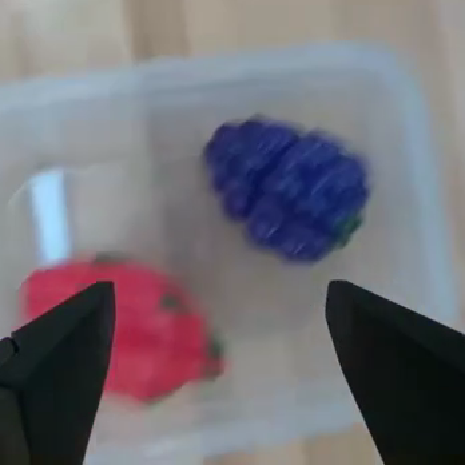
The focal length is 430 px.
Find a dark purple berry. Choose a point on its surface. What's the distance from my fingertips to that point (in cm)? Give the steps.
Where the fingertips would meet: at (225, 304), depth ≈ 11.0 cm
Dark purple berry: at (289, 189), depth ≈ 14.4 cm
Forward = object depth - fingertip depth = 14.4 - 11.0 = 3.4 cm
Right of the fingertips ≈ 2.4 cm
Down from the fingertips ≈ -3.2 cm
Straight-line distance = sqrt(forward^2 + right^2 + down^2) = sqrt(3.4^2 + 2.4^2 + (-3.2)^2) = 5.2 cm
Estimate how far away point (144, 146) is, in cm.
18.5
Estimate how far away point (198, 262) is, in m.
0.19
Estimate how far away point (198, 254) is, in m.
0.19
